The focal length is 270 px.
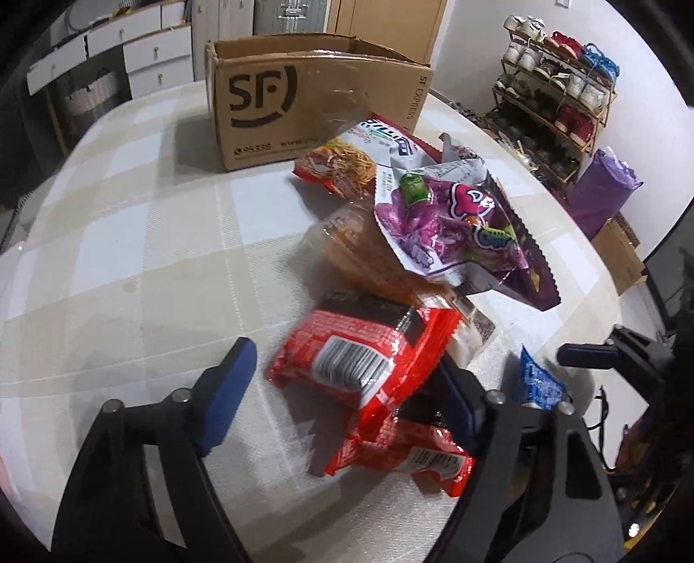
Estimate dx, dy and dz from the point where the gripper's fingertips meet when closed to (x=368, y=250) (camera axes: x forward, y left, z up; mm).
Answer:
(5, -15, 46)

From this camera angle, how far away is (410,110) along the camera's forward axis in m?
0.228

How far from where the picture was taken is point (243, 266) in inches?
6.48

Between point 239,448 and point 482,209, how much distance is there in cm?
17.7

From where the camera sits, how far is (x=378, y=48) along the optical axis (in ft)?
0.789

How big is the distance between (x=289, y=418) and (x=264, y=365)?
0.031 meters

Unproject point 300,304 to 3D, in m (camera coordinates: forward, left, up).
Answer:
(0.156, 0.023, -0.018)

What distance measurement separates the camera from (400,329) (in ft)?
0.341

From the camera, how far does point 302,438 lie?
0.114 metres

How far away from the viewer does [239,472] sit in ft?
0.323

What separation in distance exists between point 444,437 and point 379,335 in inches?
2.34

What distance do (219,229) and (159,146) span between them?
0.582ft

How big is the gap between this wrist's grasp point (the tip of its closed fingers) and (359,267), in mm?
40

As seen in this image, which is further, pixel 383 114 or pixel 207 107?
pixel 207 107

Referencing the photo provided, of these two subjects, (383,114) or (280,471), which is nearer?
(280,471)

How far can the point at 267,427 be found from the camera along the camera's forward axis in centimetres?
11.5

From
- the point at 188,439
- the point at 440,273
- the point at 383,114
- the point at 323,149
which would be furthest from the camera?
the point at 383,114

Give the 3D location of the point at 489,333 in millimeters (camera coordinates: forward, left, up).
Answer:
(128, -83, -33)

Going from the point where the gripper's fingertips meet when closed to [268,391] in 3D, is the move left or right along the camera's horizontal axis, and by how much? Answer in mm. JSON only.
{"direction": "left", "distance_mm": 36}

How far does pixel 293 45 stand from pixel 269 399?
0.366m

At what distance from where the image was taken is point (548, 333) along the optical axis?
0.170 metres

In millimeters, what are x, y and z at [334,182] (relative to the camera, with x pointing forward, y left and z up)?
(189, 3, 66)

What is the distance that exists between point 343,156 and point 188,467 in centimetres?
19.6

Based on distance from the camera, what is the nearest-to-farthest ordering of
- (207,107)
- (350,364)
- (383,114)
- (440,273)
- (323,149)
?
(350,364) < (440,273) < (323,149) < (383,114) < (207,107)

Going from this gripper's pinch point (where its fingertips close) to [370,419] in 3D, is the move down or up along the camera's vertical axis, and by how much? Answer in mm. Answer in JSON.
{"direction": "down", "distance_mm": 21}

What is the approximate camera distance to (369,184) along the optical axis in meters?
0.174

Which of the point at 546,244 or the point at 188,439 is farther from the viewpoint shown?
the point at 546,244
